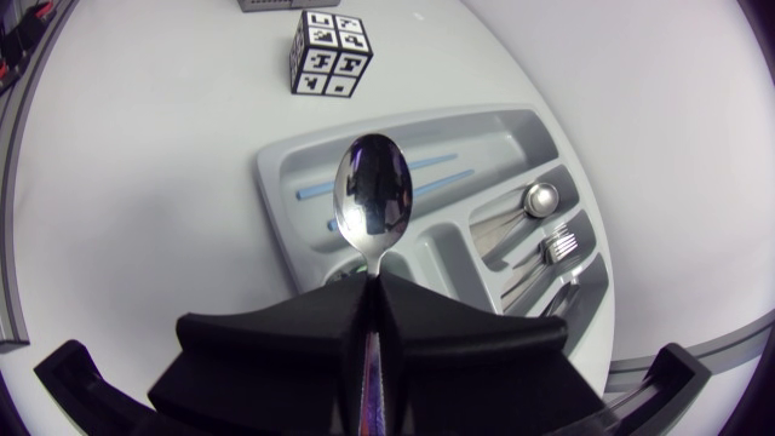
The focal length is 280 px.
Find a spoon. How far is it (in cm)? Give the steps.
Location: (372, 183)
Edges: (334, 205), (411, 205)
Size in the image = 411 - 334 = 77 px
Physical size ≈ 2.8 cm
Depth = focal length · physical size / size in the image = 280 · 2.8 / 77 = 10.2 cm
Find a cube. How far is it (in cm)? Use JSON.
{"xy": [332, 53], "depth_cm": 20.1}
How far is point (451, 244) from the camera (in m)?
0.20
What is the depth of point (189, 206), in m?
0.17
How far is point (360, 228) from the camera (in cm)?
9.9
